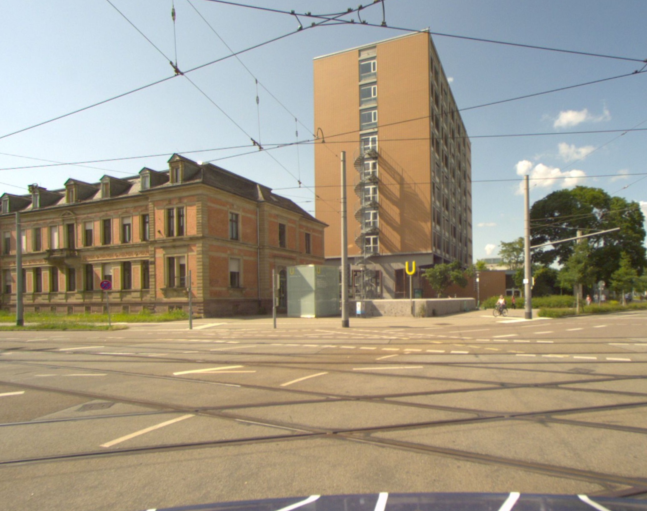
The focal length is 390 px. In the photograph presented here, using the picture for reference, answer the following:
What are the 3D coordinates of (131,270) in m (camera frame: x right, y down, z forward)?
(-17.08, 1.63, 38.95)

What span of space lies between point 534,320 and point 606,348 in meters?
19.5

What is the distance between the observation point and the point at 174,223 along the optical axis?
35.6 metres

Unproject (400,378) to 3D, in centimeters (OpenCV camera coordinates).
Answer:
(165, 259, 780)

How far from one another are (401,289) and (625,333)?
42.3 m

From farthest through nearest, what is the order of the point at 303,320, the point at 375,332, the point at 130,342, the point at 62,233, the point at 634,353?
the point at 62,233 > the point at 303,320 > the point at 375,332 > the point at 130,342 > the point at 634,353

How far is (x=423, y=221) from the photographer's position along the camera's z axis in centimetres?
5258

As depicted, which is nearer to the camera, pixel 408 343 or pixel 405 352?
pixel 405 352

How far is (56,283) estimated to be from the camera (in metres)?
44.7

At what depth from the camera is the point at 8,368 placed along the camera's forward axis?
36.3 ft

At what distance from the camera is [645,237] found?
51021 mm

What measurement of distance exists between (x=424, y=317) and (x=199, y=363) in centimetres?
2183

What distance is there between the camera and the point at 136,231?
3845 centimetres

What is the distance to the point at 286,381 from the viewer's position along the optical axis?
25.4 feet

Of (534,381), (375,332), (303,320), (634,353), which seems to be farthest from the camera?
(303,320)

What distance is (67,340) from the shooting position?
732 inches

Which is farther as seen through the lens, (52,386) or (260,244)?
(260,244)

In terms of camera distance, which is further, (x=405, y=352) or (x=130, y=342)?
(x=130, y=342)

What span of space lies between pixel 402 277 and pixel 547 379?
48.2 meters

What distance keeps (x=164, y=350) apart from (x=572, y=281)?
3218 cm

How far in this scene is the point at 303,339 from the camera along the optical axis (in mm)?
16174

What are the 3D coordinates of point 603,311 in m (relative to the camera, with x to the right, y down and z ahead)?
(26.04, 5.06, 31.98)

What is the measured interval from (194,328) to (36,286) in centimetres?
3003
